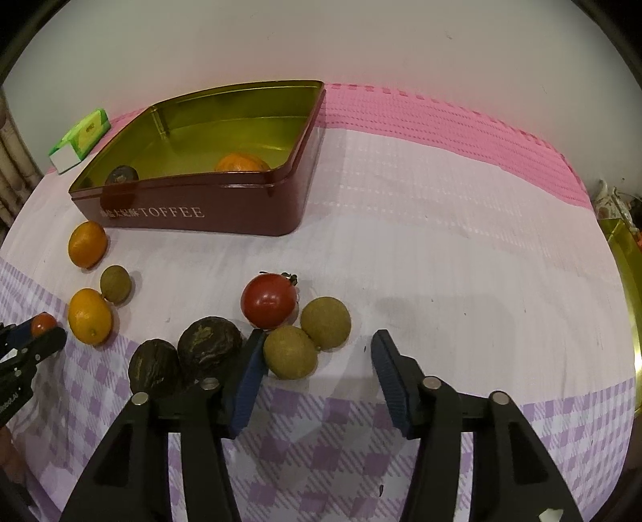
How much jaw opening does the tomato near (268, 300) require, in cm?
I'd put it at 2.7 cm.

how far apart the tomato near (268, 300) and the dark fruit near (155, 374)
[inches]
My estimate is 2.6 in.

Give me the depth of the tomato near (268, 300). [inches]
Somewhere near 4.3 in.

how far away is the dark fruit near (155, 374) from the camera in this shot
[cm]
The camera is 8.7 cm from the dark fruit near (155, 374).

